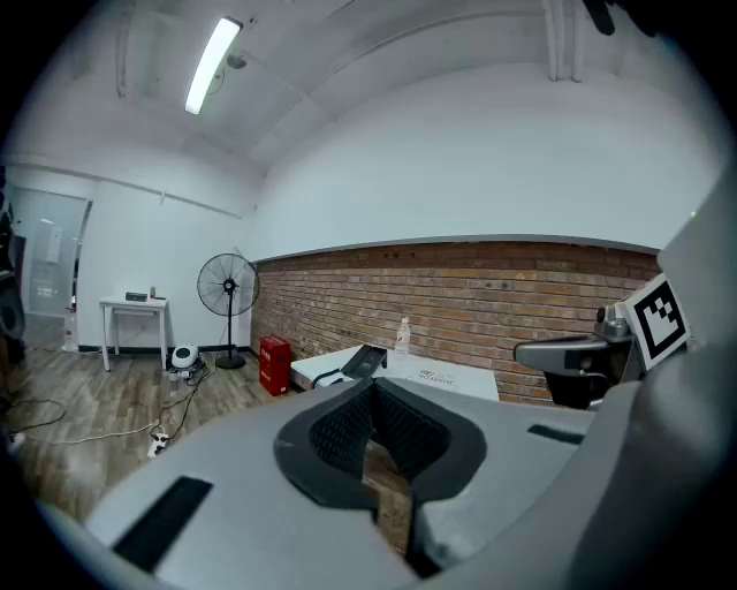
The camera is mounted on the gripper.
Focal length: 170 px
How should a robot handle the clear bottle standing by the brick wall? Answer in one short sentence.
Grip it gently around its middle and keep it upright.

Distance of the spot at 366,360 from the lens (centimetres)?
70.3 cm

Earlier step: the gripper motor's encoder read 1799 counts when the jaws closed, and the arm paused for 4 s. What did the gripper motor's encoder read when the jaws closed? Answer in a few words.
1799 counts

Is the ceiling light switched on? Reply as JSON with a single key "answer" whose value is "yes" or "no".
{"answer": "yes"}

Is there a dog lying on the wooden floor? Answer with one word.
No

